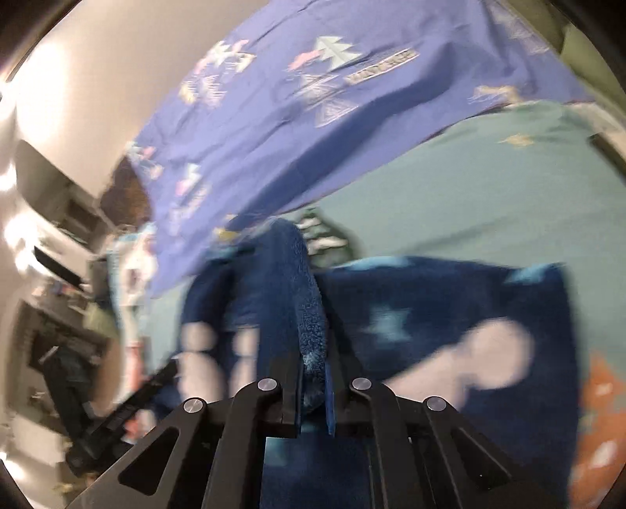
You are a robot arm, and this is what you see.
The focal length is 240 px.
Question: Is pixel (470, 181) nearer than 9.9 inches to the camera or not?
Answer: yes

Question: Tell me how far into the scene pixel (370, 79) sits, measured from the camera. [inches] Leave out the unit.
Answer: 13.6

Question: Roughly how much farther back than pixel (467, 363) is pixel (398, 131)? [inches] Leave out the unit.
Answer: 9.8

